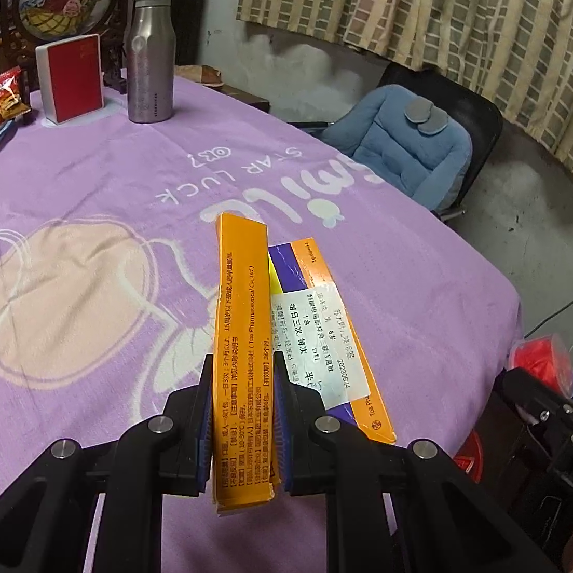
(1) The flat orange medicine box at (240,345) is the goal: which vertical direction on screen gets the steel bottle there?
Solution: Down.
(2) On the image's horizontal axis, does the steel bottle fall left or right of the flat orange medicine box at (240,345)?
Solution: Left.
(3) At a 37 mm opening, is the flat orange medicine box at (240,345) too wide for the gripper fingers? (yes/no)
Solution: No.
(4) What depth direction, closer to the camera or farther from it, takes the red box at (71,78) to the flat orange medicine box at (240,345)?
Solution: Closer.
